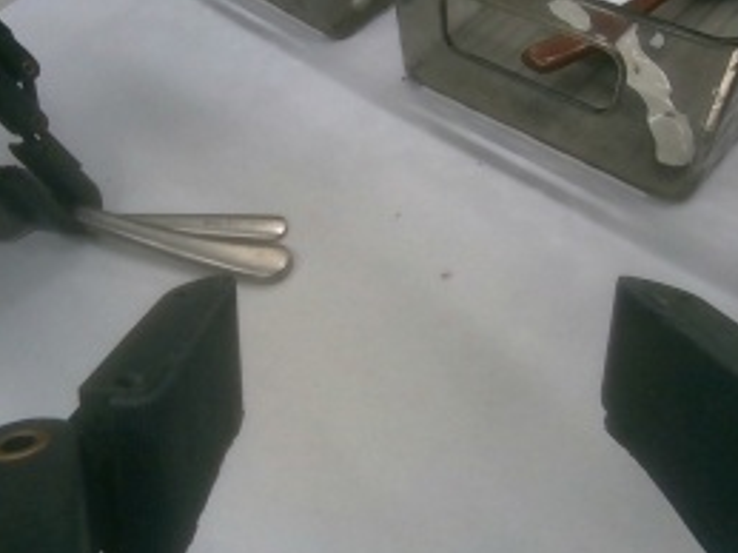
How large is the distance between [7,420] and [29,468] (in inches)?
8.45

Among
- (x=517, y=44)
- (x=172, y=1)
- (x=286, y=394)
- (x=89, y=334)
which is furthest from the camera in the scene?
(x=172, y=1)

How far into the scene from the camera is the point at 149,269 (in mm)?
273

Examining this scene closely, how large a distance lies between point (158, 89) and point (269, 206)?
12.0 centimetres

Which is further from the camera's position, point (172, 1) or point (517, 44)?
point (172, 1)

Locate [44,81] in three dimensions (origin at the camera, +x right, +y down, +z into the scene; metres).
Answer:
(-0.194, -0.116, 0.366)

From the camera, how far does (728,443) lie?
0.241 ft

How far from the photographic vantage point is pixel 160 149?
0.316 meters

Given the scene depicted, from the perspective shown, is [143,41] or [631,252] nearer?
[631,252]

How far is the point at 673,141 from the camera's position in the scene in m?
0.224

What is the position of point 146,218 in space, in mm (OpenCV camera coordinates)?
(-103, -27, 286)

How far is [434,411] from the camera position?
21.6cm

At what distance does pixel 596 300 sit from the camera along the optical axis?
0.229m

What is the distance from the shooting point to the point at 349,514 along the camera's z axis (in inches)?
7.93

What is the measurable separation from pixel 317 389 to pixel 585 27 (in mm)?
159

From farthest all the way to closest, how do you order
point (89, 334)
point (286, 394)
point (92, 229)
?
point (92, 229) > point (89, 334) > point (286, 394)

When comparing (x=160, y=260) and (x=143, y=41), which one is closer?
(x=160, y=260)

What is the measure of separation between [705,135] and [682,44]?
0.038 m

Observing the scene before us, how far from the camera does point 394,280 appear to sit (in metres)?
0.248

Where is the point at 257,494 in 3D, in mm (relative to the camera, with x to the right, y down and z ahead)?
(-38, 74, 210)

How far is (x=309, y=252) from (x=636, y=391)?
186 millimetres

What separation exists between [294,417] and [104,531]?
0.157 meters

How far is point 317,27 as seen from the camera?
34.5 centimetres
